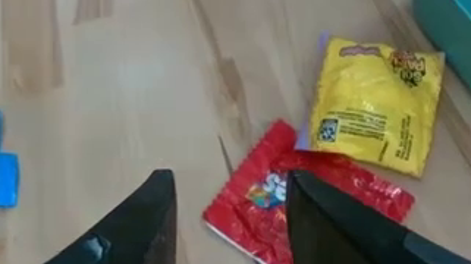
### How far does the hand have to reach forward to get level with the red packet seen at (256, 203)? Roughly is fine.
Around 12 centimeters to go.

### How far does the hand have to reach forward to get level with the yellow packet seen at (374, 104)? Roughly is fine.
Around 14 centimeters to go.

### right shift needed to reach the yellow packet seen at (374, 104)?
yes

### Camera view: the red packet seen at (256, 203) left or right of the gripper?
Easy: right.

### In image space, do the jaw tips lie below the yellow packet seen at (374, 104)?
Yes.

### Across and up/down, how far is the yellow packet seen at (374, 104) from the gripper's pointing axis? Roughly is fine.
It's 8 centimeters to the right and 3 centimeters down in the gripper's frame.

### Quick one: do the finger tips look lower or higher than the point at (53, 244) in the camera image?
In the camera image, the finger tips appear higher than the point at (53, 244).

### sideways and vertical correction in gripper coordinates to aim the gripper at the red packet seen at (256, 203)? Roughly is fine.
In gripper coordinates, pointing the fingers straight at the red packet seen at (256, 203) calls for a shift of 2 centimeters to the right and 8 centimeters down.

